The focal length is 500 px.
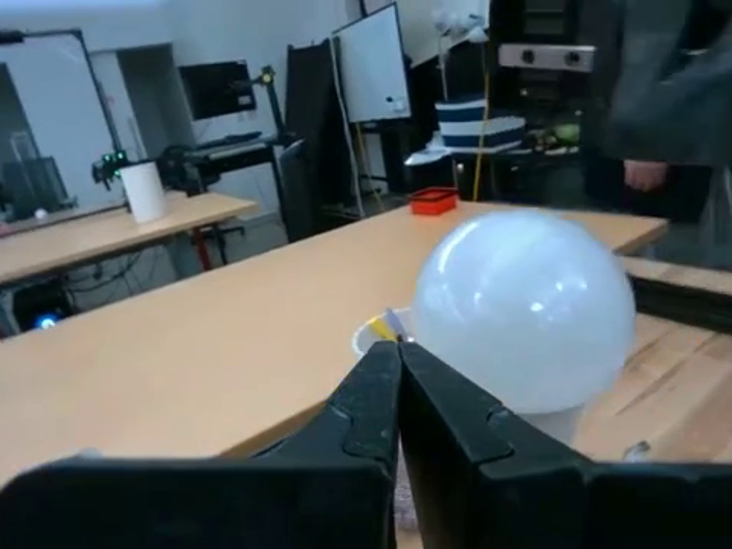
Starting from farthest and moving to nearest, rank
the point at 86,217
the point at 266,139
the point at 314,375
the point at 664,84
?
the point at 266,139 > the point at 86,217 > the point at 314,375 > the point at 664,84

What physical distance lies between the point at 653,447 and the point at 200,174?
2957 millimetres

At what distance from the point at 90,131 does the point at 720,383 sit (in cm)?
417.5

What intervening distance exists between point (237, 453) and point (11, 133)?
4.080 m

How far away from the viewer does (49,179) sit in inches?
114.40

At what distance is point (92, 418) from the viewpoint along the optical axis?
65.2 centimetres

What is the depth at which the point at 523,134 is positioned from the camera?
2.212 metres

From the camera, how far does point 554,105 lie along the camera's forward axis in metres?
0.235

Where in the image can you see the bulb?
(526, 327)

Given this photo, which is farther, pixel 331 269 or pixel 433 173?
pixel 433 173

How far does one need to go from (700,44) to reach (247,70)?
9.605ft

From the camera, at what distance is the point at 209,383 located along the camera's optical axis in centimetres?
69.0

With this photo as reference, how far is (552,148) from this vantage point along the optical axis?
2.102 metres

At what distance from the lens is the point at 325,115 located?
3615 millimetres

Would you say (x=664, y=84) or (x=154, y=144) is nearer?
(x=664, y=84)

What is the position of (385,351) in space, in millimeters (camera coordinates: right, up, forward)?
(4, -15, 99)

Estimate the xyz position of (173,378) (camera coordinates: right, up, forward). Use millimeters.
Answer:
(-289, -156, 724)

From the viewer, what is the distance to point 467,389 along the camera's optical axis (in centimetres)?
7.9
